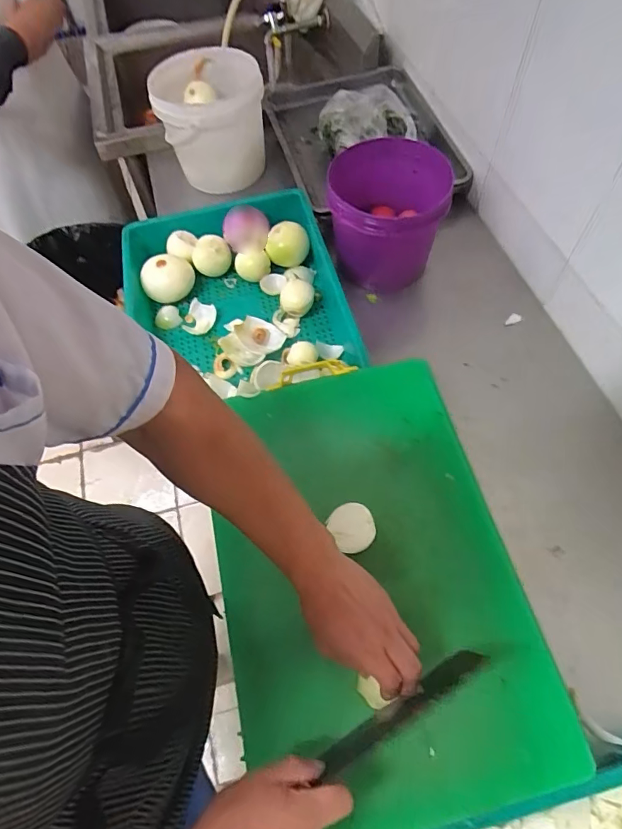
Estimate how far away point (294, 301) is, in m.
0.891
